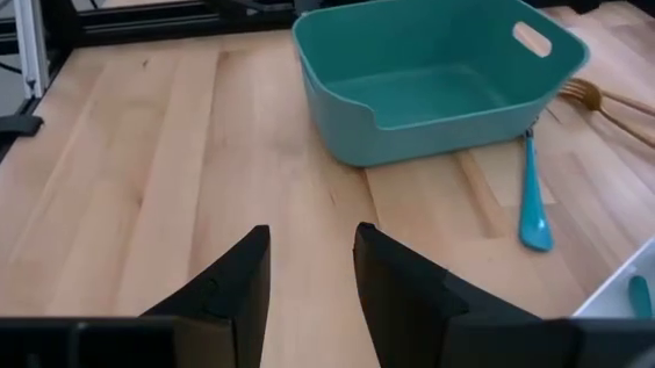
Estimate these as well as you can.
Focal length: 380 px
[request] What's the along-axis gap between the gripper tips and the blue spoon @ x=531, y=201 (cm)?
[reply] 15.6
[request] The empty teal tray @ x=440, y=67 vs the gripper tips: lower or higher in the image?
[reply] higher
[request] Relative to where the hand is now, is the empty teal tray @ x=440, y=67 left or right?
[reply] right
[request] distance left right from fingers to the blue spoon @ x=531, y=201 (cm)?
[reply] right 17.4
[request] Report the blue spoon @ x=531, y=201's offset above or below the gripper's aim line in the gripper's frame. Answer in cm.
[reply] down 6.0
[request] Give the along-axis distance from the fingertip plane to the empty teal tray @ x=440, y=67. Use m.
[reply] 0.311
